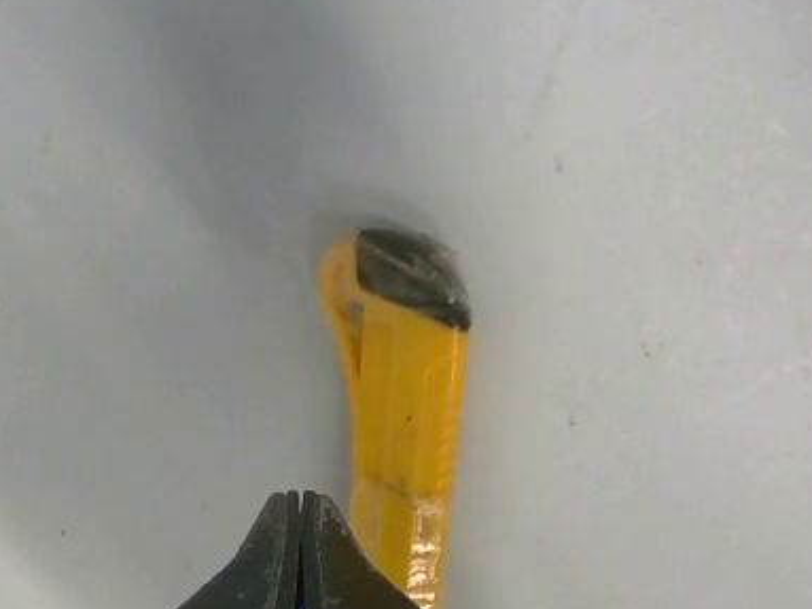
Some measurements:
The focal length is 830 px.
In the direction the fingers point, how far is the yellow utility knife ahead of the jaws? Close to 0.048 meters.
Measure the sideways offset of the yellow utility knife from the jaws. About 0.018 meters right, I think.
